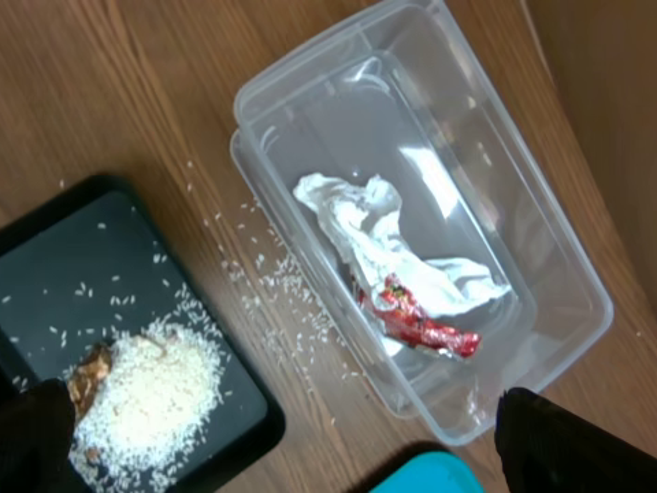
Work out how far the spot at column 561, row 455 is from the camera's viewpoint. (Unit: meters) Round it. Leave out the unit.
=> 0.08
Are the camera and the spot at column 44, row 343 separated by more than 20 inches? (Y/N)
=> N
